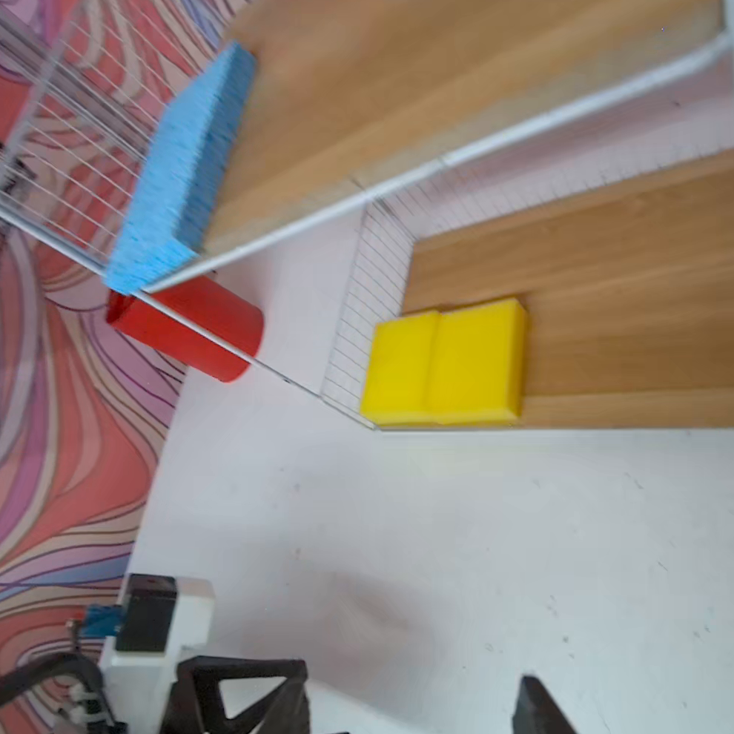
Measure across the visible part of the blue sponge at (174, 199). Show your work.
Actual span ≈ 12.9 cm
Endpoints: (143, 287), (230, 44)
Span in the image = √((230 − 143)² + (287 − 44)²) = 258 px
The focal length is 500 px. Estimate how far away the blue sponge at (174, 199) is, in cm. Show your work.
Depth = focal length × actual span / span in the image = 500 × 12.9 / 258 = 25.0 cm
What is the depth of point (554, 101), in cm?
13.4
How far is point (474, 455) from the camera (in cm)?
40.9
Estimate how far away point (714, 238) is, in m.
0.334
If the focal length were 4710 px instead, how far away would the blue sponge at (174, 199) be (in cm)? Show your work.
Depth = focal length × actual span / span in the image = 4710 × 12.9 / 258 = 235.5 cm
